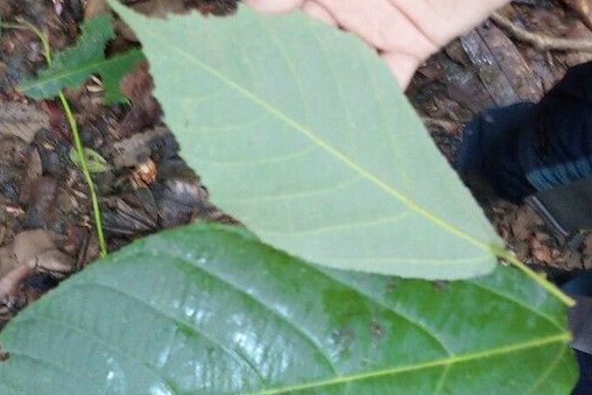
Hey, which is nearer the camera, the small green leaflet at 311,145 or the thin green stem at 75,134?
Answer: small green leaflet
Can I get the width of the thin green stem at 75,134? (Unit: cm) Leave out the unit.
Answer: 0.3
